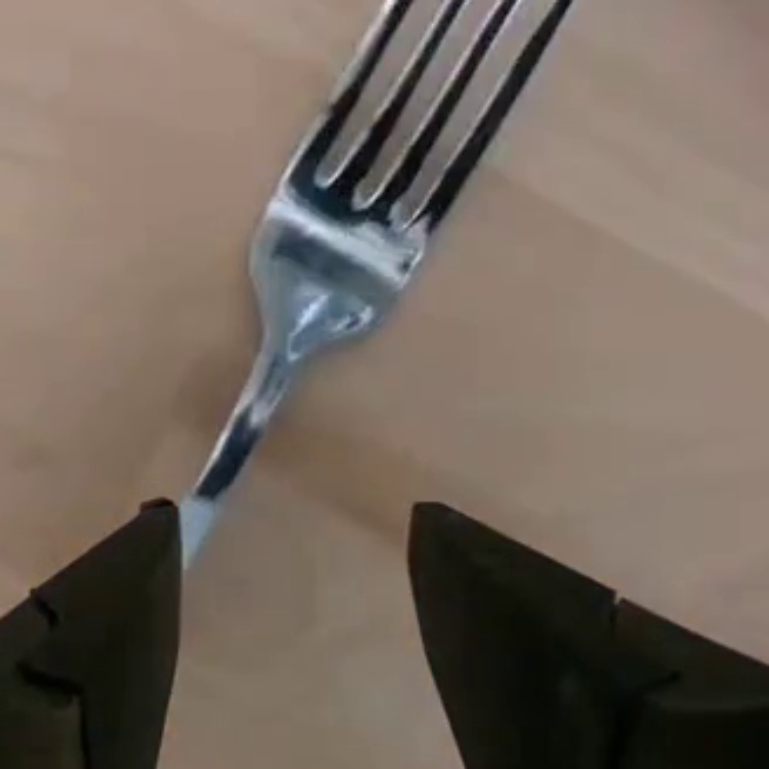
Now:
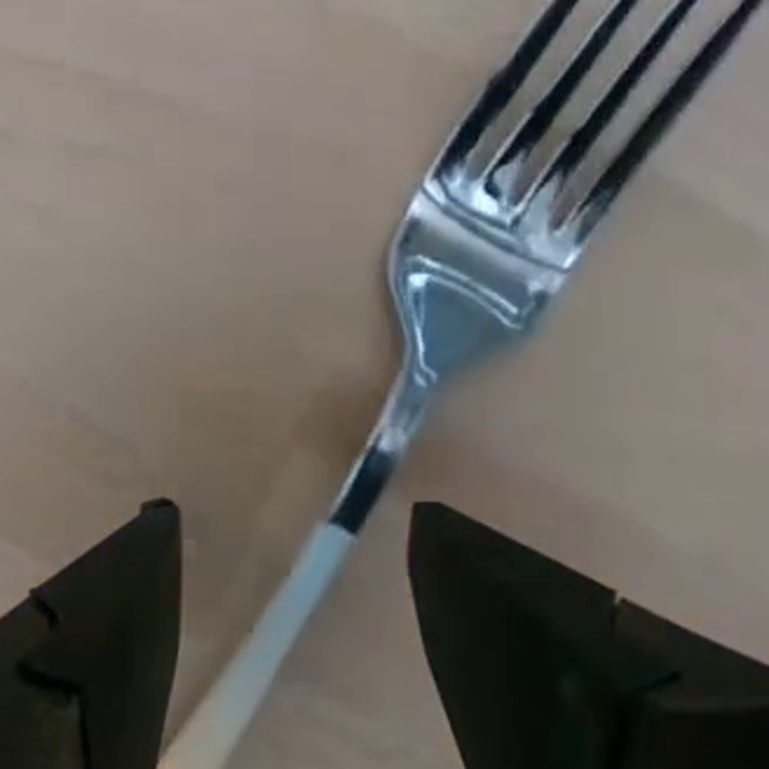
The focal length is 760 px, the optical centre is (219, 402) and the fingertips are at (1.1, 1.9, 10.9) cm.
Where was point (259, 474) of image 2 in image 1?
[139, 450]
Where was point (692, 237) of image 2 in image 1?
[527, 227]
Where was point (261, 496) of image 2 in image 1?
[141, 469]
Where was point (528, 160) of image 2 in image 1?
[375, 162]
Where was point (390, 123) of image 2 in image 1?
[244, 122]
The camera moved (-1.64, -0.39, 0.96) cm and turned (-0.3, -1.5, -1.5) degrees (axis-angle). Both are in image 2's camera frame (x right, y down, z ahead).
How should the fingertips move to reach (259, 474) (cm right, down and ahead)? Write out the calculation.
Same point in image 1: (139, 450)
Lens distortion: small
With the camera's turn undone = (139, 450) rotated by (0.3, 1.5, 1.5) degrees = (158, 444)
Parallax in x = 158 − 259 = -101 px
Pixels from centre = 158 − 219 = -61 px
Depth = (focal length × move right − pixels from centre × move ahead) ÷ parallax = (760 × (-1.64) − (-61) × 0.96) ÷ (-101) = (-1246.4 − (-58.56)) ÷ (-101) = -1187.84 ÷ (-101) = 11.8 cm
Right of the camera = (x − centre x) × depth ÷ focal length = (259 − 219) × 11.8 ÷ 760 = 0.6 cm
Down from the camera = (y − centre y) × depth ÷ focal length = (474 − 402) × 11.8 ÷ 760 = 1.1 cm
From the fingertips = (right, down, depth) − fingertips = (0.6, 1.1, 11.8) − (1.1, 1.9, 10.9) = (-0.5, -0.8, 0.9) cm
Would the fingertips close on that exact spot? maybe
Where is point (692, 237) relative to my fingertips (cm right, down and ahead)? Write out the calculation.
Same point in image 1: (527, 227)
Lens distortion: small
With the camera's turn undone = (527, 227) rotated by (0.3, 1.5, 1.5) degrees = (555, 229)
Parallax in x = 555 − 692 = -137 px
Pixels from centre = 555 − 219 = 336 px
Depth = (focal length × move right − pixels from centre × move ahead) ÷ parallax = (760 × (-1.64) − 336 × 0.96) ÷ (-137) = (-1246.4 − 322.56) ÷ (-137) = -1568.96 ÷ (-137) = 11.5 cm
Right of the camera = (x − centre x) × depth ÷ focal length = (692 − 219) × 11.5 ÷ 760 = 7.2 cm
Down from the camera = (y − centre y) × depth ÷ focal length = (237 − 402) × 11.5 ÷ 760 = -2.5 cm
From the fingertips = (right, down, depth) − fingertips = (7.2, -2.5, 11.5) − (1.1, 1.9, 10.9) = (6.1, -4.4, 0.6) cm
Would the fingertips close on that exact spot? no
